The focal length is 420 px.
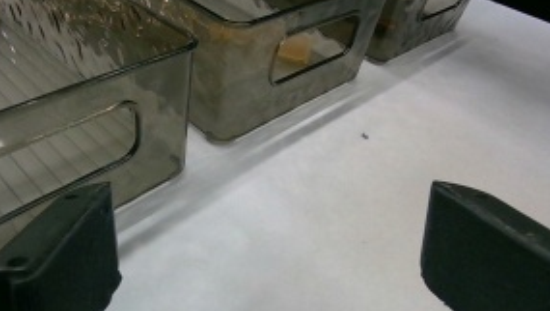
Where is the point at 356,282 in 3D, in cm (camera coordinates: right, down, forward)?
(3.7, 5.9, 19.5)

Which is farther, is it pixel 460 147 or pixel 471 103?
pixel 471 103

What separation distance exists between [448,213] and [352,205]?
5.58 inches

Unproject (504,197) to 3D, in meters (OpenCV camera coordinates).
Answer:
(0.137, 0.026, 0.263)

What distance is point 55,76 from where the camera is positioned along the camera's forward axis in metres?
0.268

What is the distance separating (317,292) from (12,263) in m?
0.147

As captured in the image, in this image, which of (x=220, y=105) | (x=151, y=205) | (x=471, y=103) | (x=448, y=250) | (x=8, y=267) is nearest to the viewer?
(x=8, y=267)

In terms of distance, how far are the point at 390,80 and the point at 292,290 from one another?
22.0cm

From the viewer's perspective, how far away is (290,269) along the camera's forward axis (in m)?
0.194

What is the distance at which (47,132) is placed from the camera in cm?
14.0

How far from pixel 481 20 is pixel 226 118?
373 millimetres

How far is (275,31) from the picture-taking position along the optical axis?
22.1 cm

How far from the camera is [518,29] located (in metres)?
0.483

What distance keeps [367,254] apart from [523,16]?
446mm

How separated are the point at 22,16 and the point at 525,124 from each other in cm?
38.4

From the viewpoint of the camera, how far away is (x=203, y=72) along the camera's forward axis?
226 millimetres

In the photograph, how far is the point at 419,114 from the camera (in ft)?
1.039

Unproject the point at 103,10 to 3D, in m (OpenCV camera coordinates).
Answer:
(-0.092, -0.078, 0.220)

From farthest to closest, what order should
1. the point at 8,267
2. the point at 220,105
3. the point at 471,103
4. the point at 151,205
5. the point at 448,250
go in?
the point at 471,103, the point at 220,105, the point at 151,205, the point at 448,250, the point at 8,267

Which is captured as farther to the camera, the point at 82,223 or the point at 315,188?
the point at 315,188

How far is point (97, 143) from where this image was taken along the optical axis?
0.750 ft

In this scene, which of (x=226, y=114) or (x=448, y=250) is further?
(x=226, y=114)

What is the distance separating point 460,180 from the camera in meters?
0.268
